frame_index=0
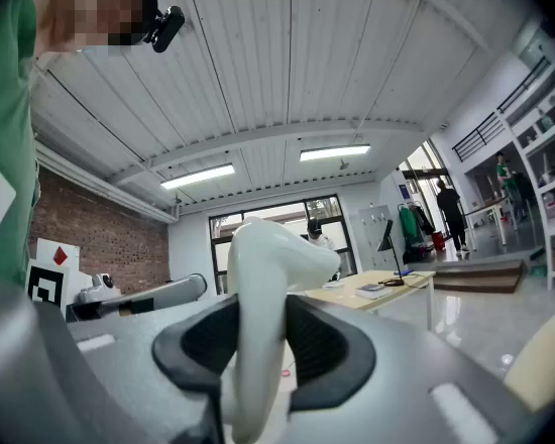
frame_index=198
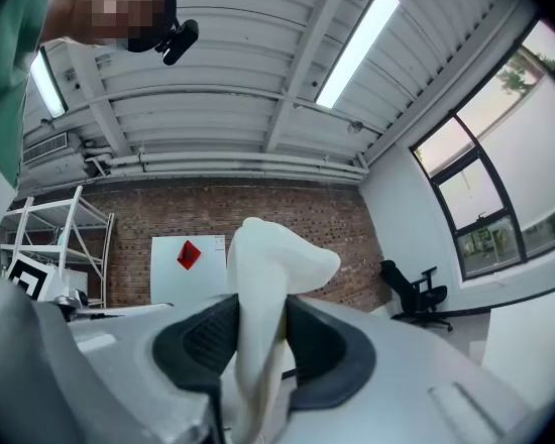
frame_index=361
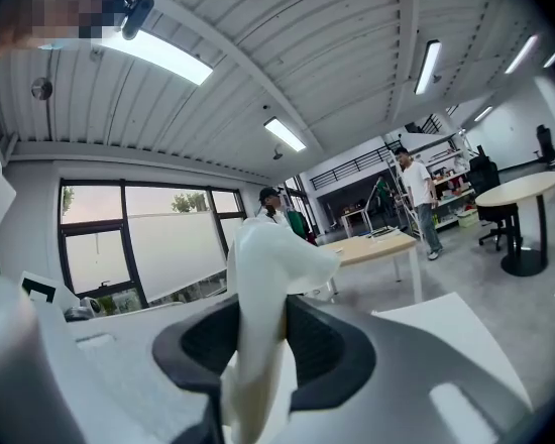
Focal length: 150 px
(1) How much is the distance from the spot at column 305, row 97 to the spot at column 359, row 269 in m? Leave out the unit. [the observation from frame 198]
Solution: 2.35
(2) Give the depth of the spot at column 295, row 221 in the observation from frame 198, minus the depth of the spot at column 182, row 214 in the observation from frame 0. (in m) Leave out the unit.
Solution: -1.46
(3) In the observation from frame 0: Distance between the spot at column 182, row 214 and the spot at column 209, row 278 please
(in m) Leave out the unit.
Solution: 1.75
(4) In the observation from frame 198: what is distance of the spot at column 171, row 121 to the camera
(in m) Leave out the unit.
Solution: 1.32
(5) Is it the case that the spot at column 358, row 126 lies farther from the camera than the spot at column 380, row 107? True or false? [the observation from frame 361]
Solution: True.
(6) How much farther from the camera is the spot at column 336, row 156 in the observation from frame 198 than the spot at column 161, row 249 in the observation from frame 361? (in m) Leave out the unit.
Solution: 0.52
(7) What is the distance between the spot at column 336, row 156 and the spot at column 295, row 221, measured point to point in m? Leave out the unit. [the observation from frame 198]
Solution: 1.45
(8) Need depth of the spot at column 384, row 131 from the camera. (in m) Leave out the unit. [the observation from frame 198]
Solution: 1.99
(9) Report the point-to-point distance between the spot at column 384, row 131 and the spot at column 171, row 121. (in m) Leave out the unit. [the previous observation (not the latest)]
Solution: 3.03
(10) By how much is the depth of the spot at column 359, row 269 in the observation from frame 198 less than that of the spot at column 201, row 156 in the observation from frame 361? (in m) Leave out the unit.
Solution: 0.40
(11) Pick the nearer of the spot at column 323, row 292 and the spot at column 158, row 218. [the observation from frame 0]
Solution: spot at column 323, row 292
